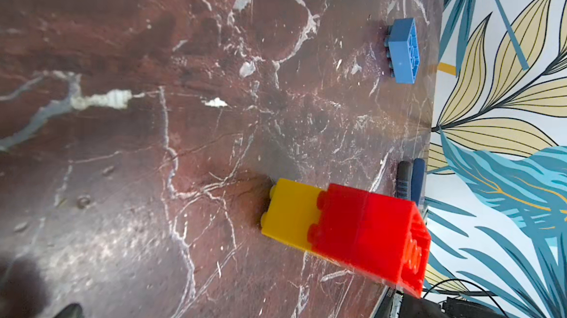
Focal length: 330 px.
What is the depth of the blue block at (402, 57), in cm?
36.1
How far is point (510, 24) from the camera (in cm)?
60.8
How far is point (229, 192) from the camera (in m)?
0.167
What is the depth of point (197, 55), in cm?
13.9
